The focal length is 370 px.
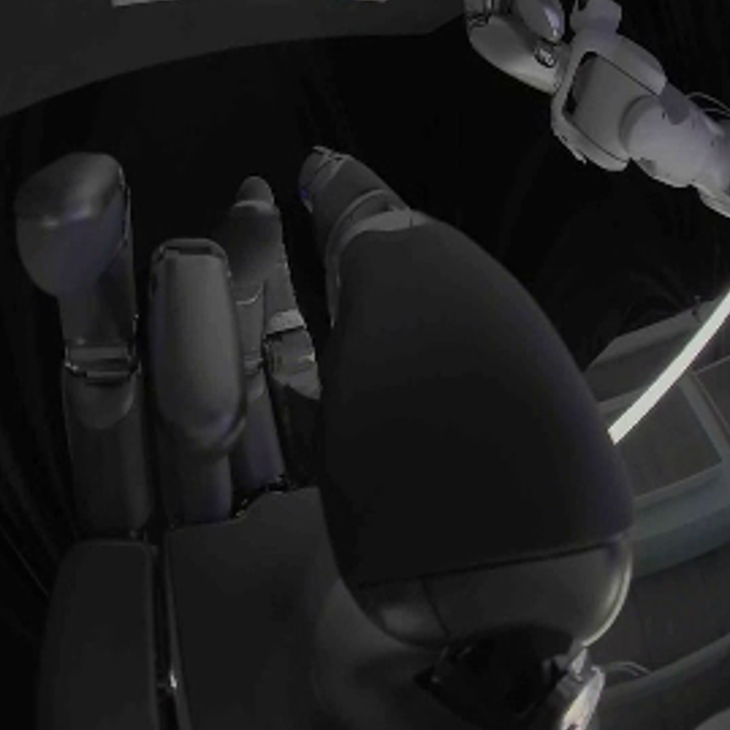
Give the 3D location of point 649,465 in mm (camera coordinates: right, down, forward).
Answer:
(1493, 498, 1611)

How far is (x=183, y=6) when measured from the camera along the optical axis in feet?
0.702

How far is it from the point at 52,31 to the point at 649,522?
7.793ft

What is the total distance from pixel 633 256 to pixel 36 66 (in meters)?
1.476

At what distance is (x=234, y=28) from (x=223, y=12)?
0.045m

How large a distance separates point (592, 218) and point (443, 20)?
26.76 inches

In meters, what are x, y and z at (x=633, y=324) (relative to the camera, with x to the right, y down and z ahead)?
(1.017, -0.076, 1.175)

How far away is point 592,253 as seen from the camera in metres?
1.016

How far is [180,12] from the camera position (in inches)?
8.63

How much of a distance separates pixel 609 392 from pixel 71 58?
259.5cm

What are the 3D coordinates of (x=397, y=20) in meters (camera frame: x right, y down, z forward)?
(0.065, -0.491, 0.529)

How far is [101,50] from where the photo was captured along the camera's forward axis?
0.656 feet

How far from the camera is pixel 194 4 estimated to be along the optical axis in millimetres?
218

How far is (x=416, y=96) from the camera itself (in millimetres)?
834

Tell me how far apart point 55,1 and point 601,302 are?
4.555ft

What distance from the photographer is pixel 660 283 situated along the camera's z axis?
1118mm

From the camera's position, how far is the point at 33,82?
0.566 feet

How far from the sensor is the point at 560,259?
1.015 m
